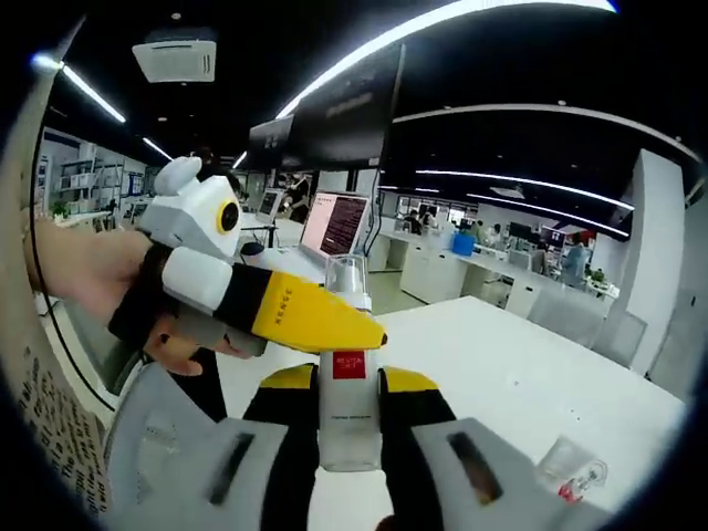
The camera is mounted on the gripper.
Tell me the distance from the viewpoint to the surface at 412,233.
4.3 m.

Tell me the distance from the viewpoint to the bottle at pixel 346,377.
0.1 m.

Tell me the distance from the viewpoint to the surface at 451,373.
0.5 m.

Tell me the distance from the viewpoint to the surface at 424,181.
5.3 m.

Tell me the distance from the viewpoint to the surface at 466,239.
2.7 m.

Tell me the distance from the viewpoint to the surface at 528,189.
4.2 m.

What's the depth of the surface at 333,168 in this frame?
0.6 m.

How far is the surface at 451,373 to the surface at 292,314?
0.5 m.

